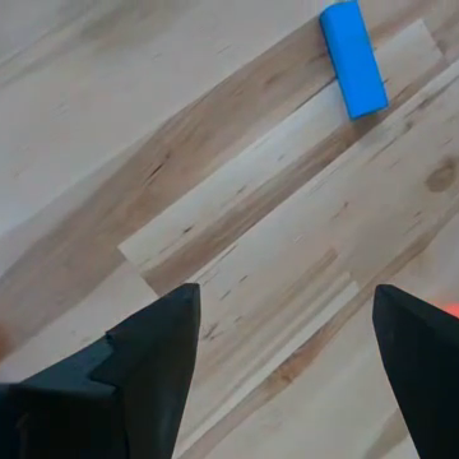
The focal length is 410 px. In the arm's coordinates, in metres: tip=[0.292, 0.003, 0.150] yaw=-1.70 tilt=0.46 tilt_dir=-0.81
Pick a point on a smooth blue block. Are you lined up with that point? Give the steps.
Smooth blue block: at (348, 45)
Going straight down, the gripper lands at: (197, 263)
Offset right in the picture ≈ 0.100 m
Offset up in the picture ≈ 0.147 m
Picture right, in the arm's axes = (cos(yaw), sin(yaw)) = (cos(-1.70), sin(-1.70)) = (-0.129, -0.992)
Picture up, in the arm's axes = (-sin(yaw), cos(yaw)) = (0.992, -0.129)
Move = offset right × picture right + offset up × picture up = 0.100 × (-0.129, -0.992) + 0.147 × (0.992, -0.129) = (0.133, -0.118) m
New position = tip + move = (0.292, 0.003) + (0.133, -0.118) = (0.425, -0.115) m
Length of the move = √(0.133² + (-0.118)²) = 0.178 m
Lined up (within 0.02 m)? 0.178 ≥ 0.02, so no
